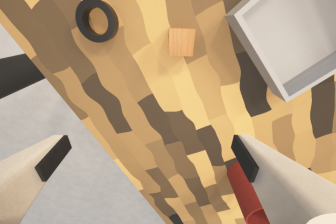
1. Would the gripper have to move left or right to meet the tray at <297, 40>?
right
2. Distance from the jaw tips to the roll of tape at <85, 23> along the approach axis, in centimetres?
~15.2 centimetres
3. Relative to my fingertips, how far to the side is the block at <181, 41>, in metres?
0.029 metres to the right
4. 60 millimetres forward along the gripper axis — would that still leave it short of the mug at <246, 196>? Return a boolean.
true
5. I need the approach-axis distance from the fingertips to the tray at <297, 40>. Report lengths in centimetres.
~16.1 centimetres
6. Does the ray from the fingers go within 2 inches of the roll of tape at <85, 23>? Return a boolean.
false
